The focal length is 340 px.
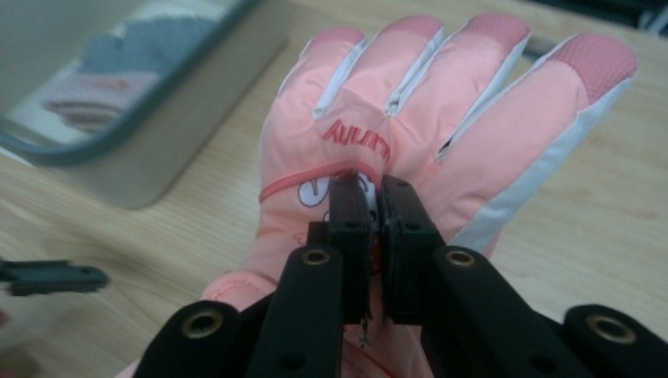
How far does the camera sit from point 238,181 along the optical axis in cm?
27.8

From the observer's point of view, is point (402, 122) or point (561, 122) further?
point (402, 122)

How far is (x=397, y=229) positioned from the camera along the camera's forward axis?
7.9 centimetres

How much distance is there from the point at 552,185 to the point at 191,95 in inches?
11.54

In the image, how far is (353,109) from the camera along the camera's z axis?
0.126 m

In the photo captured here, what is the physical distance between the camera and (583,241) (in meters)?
0.259

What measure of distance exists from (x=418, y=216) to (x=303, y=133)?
0.201ft

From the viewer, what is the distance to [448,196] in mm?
111

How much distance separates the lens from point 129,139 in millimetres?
207

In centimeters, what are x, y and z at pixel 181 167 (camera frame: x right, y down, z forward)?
(-12.2, -1.7, 27.5)

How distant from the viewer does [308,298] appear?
0.060 meters

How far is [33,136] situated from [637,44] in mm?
610

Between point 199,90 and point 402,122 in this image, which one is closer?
point 402,122

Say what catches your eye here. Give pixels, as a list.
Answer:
- knuckles [374, 207]

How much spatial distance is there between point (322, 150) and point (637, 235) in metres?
0.282

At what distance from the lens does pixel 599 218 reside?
269mm

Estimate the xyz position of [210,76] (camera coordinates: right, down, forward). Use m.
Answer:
(-0.093, -0.085, 0.257)

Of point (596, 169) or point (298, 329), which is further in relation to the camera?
point (596, 169)
